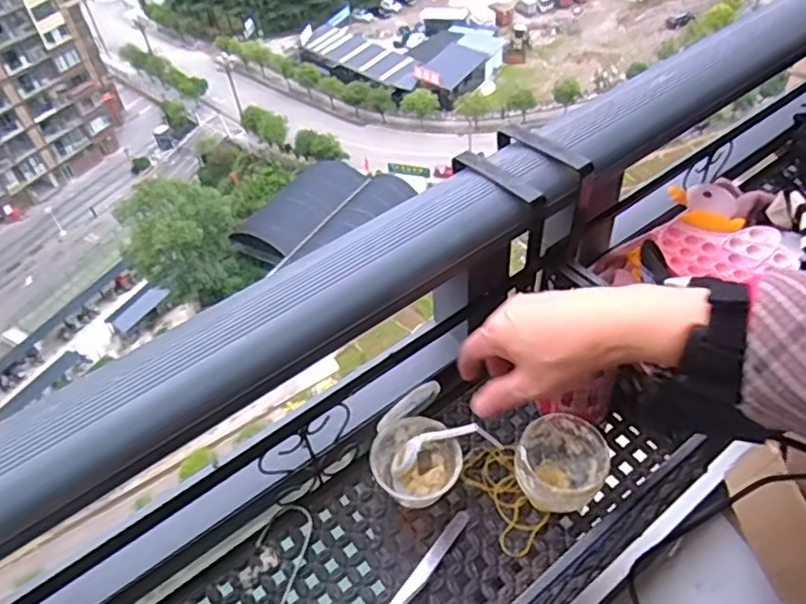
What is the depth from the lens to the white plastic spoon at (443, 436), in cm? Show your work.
Edges: (391, 472), (501, 443)
Real size across the view: about 9.5 cm
Size in the image = sqrt((501 - 391)^2 + (472 - 443)^2) = 114 px
Focal length: about 640 px
Distance from the camera = focal length * real size / size in the image = 640 * 9.5 / 114 = 53.3 cm
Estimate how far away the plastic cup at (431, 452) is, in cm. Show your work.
Edges: (368, 462), (463, 462)
Real size across the view: about 7.9 cm
Size in the image = 463 - 368 = 95 px
Distance from the camera = focal length * real size / size in the image = 640 * 7.9 / 95 = 53.2 cm
